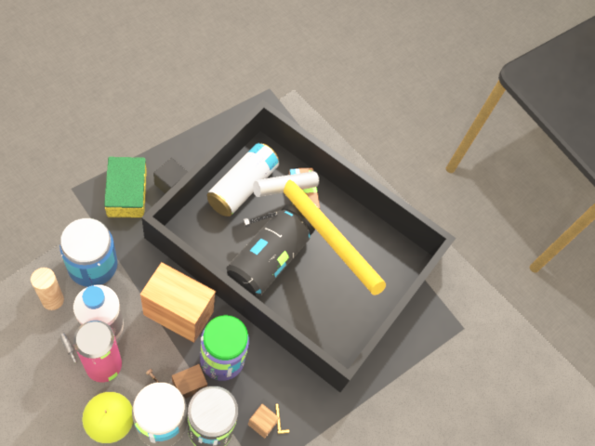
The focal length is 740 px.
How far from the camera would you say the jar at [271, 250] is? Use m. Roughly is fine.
Approx. 1.1 m
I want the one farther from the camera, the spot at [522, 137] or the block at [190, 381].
The spot at [522, 137]
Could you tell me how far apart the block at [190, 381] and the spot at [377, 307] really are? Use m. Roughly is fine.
Approx. 0.3 m
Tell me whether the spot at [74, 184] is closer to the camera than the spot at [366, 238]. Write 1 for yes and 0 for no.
0
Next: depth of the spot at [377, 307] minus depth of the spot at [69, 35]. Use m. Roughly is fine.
Approx. -1.1 m
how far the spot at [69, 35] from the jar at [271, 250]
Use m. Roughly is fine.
Approx. 1.4 m
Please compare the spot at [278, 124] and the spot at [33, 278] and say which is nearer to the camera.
The spot at [33, 278]
